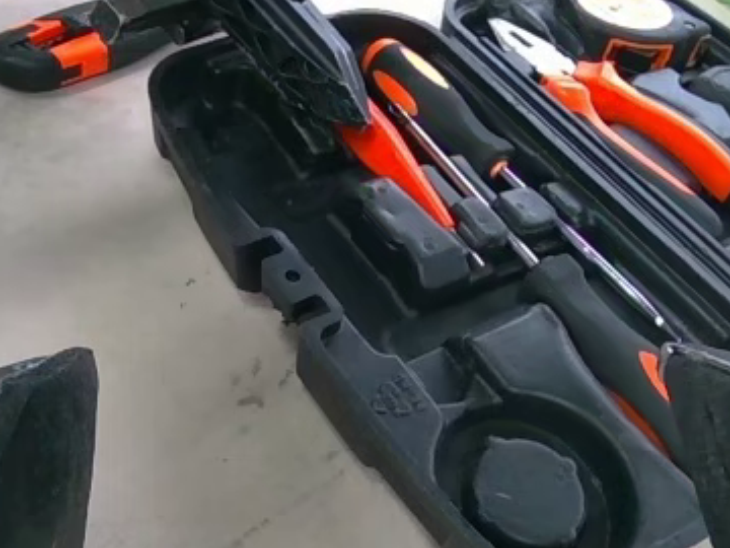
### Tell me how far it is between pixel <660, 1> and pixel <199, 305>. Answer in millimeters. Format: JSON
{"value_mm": 282}

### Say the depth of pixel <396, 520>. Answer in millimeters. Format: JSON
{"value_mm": 242}

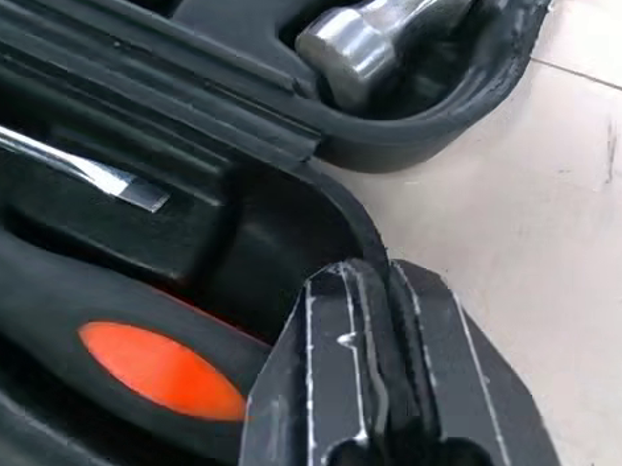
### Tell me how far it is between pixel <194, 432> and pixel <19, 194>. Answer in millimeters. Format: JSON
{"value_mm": 64}

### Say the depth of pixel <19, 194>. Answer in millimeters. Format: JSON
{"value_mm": 112}

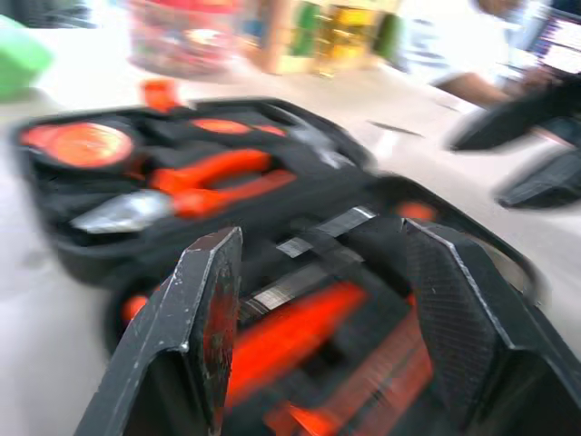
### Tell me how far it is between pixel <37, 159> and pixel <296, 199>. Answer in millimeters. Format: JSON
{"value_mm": 153}

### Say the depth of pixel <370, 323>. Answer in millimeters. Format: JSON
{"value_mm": 178}

